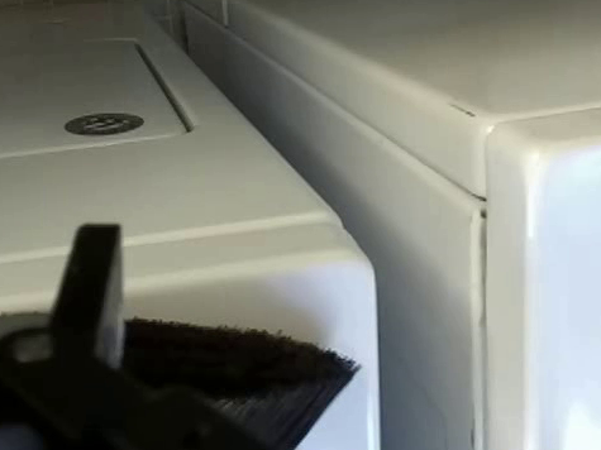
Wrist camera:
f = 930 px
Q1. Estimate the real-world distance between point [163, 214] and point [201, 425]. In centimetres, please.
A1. Somewhere around 33.0 centimetres.

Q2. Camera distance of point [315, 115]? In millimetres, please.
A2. Roughly 627 millimetres.

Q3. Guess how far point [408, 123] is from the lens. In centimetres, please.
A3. Approximately 47.8 centimetres.

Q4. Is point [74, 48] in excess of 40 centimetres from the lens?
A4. yep

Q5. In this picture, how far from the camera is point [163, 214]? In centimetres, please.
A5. 41.9 centimetres or so.

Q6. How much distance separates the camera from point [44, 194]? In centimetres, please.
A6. Around 45.5 centimetres.

